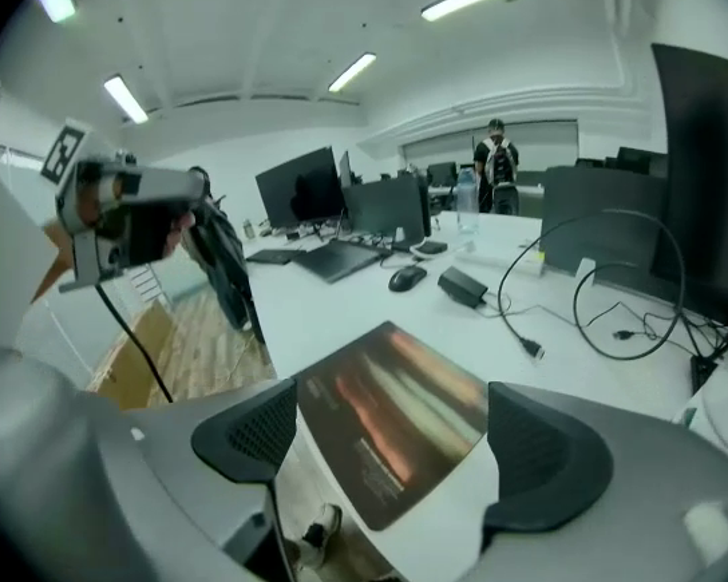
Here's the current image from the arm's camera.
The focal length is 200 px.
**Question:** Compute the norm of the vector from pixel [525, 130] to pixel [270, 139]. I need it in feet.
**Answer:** I'd say 14.6 feet.

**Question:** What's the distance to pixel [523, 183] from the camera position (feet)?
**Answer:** It's about 7.1 feet away.

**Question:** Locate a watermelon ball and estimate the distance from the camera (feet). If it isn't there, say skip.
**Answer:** skip

